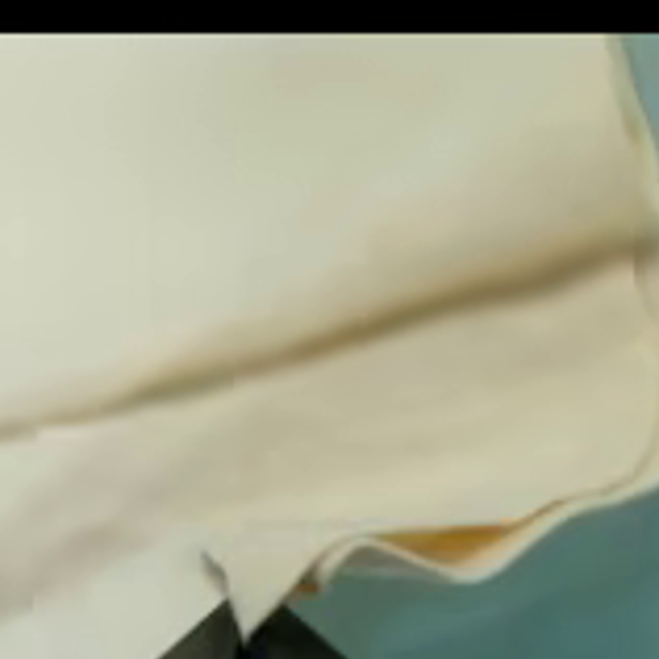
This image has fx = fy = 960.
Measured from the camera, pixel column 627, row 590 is 0.233 m away.
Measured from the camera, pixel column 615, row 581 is 0.234 m away.
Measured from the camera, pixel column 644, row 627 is 0.232 m away.
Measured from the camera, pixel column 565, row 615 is 0.236 m away.
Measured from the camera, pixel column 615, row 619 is 0.234 m away.
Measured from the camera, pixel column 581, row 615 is 0.236 m away.
